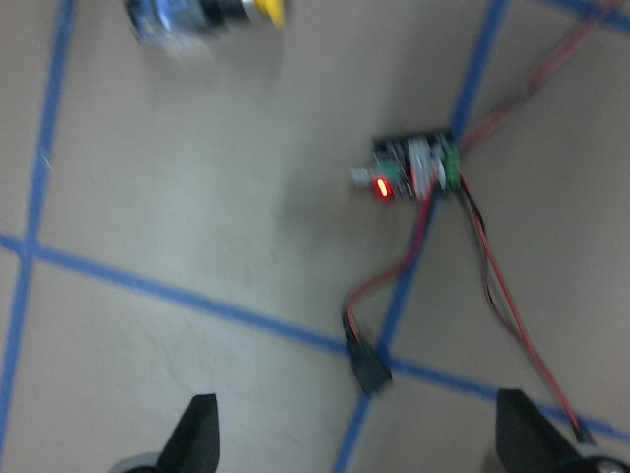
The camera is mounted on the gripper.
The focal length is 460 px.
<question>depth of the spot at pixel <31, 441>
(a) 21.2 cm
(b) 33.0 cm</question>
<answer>b</answer>
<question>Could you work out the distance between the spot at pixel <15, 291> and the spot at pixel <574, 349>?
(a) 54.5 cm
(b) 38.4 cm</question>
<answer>b</answer>
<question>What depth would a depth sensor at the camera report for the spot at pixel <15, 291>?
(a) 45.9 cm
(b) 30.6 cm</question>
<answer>b</answer>
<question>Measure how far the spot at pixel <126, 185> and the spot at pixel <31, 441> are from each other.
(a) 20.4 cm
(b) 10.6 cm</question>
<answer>a</answer>
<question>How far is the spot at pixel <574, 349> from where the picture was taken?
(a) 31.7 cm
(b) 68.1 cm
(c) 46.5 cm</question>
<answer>a</answer>
